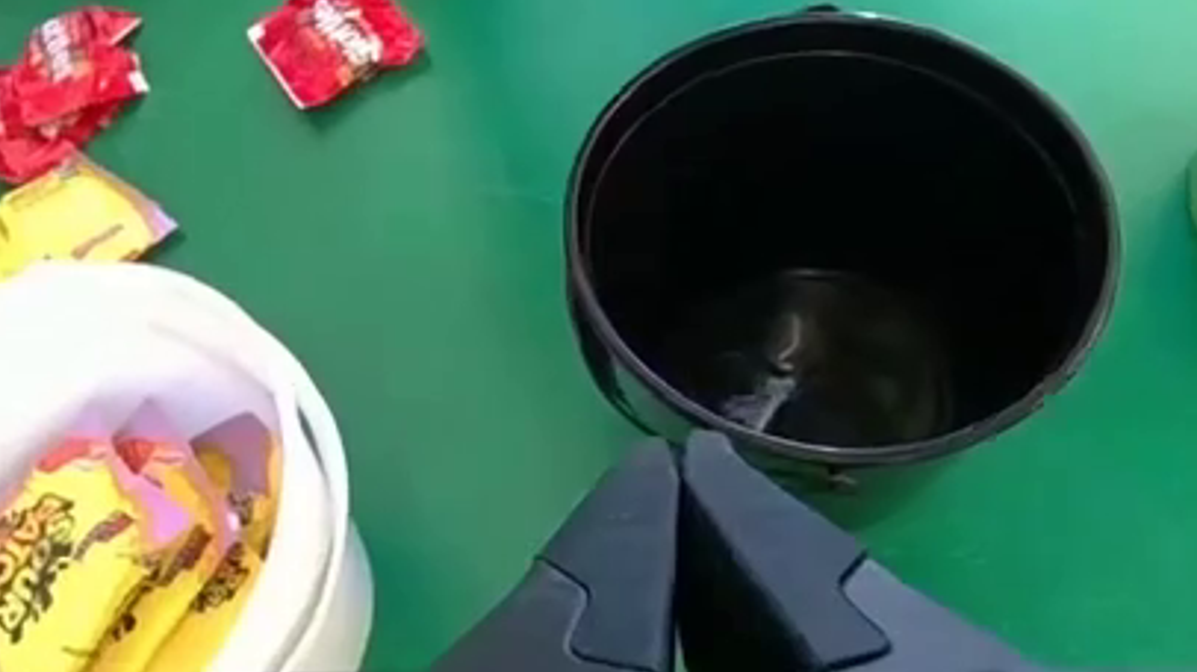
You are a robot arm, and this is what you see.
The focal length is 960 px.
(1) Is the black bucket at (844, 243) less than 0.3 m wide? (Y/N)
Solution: Y.
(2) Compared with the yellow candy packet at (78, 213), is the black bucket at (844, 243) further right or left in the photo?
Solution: right
